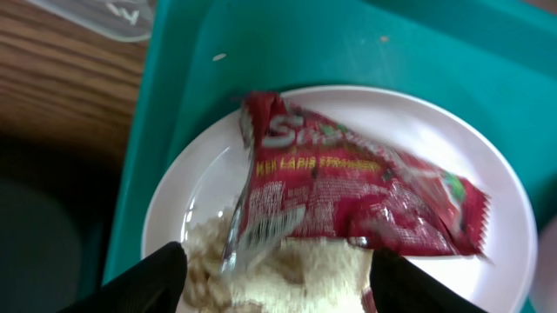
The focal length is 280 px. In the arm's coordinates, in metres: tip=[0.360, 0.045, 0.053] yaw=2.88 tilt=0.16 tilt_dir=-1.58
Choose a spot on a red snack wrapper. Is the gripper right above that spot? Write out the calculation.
Red snack wrapper: pixel (337, 186)
Spot straight below the gripper: (278, 229)
Offset right in the picture: about 0.024 m
Offset up in the picture: about 0.014 m
Picture right, in the arm's axes = (cos(yaw), sin(yaw)) = (cos(2.88), sin(2.88)) = (-0.966, 0.259)
Picture up, in the arm's axes = (-sin(yaw), cos(yaw)) = (-0.259, -0.966)
Move = offset right * picture right + offset up * picture up = 0.024 * (-0.966, 0.259) + 0.014 * (-0.259, -0.966) = (-0.027, -0.007) m
New position = tip + move = (0.360, 0.045) + (-0.027, -0.007) = (0.333, 0.038) m
Distance to move = sqrt((-0.027)^2 + (-0.007)^2) = 0.028 m
Lined up (within 0.02 m)? 0.028 >= 0.02, so no
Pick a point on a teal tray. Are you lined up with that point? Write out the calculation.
Teal tray: pixel (463, 53)
Spot straight below the gripper: (278, 229)
Offset right in the picture: about 0.079 m
Offset up in the picture: about 0.069 m
Picture right, in the arm's axes = (cos(yaw), sin(yaw)) = (cos(2.88), sin(2.88)) = (-0.966, 0.259)
Picture up, in the arm's axes = (-sin(yaw), cos(yaw)) = (-0.259, -0.966)
Move = offset right * picture right + offset up * picture up = 0.079 * (-0.966, 0.259) + 0.069 * (-0.259, -0.966) = (-0.094, -0.046) m
New position = tip + move = (0.360, 0.045) + (-0.094, -0.046) = (0.266, -0.001) m
Distance to move = sqrt((-0.094)^2 + (-0.046)^2) = 0.105 m
Lined up (within 0.02 m)? 0.105 >= 0.02, so no
